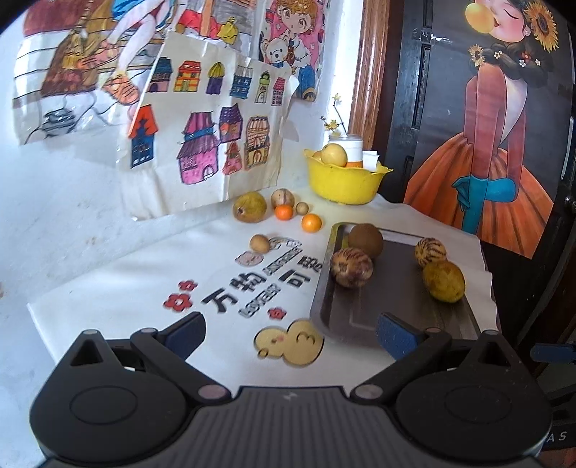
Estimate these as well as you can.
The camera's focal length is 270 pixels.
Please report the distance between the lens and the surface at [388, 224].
I'd estimate 554 millimeters.
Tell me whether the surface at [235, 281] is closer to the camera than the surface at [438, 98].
yes
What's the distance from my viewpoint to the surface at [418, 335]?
Roughly 92 millimeters.
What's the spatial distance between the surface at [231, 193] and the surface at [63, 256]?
~306 millimeters
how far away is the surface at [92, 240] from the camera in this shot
It's 276 millimeters away.
